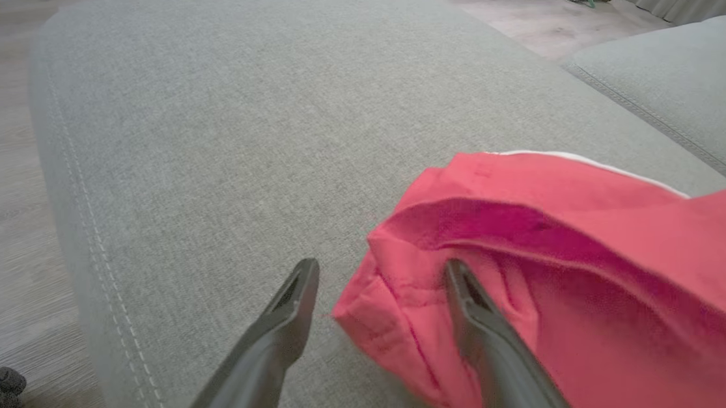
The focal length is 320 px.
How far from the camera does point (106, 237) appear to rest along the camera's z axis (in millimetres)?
173

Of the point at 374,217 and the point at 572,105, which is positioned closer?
the point at 374,217

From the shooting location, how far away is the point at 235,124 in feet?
0.691

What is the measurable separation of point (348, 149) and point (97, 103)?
6.90 inches

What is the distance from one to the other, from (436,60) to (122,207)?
25.9 centimetres

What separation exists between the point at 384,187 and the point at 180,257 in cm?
11.0

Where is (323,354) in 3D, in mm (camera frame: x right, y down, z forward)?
(-17, 63, 129)

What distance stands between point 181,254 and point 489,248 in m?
0.143

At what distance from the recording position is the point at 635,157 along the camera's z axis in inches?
9.47

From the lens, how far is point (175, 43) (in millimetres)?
266

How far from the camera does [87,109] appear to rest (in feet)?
0.738

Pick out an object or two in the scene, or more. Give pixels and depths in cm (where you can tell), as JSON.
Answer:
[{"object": "grey cushion", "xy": [219, 144], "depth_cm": 20.0}, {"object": "garment", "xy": [545, 241]}]

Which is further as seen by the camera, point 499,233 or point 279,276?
point 279,276

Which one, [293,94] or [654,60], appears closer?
[293,94]

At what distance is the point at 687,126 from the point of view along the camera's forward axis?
0.417 metres

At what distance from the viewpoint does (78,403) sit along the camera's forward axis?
14.75 inches

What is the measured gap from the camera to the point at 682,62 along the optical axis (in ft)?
1.716

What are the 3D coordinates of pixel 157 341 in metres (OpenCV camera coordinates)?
(-0.092, 0.061, 0.139)
